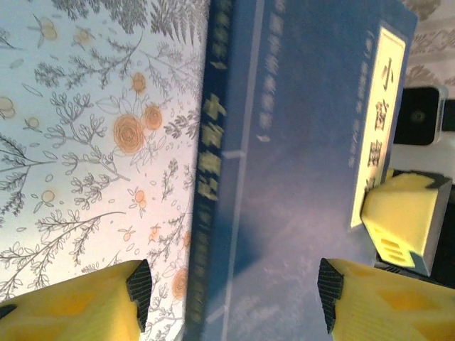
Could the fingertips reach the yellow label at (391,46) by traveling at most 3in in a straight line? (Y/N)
N
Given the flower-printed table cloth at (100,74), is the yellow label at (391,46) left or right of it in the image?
right
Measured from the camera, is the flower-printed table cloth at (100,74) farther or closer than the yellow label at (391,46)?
farther
